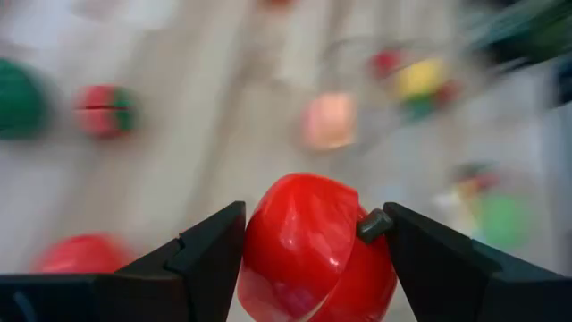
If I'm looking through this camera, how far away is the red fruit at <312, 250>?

Around 8.3 centimetres.

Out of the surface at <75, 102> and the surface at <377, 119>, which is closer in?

Going with the surface at <75, 102>.

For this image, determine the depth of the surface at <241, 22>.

Somewhere near 34.5 centimetres.

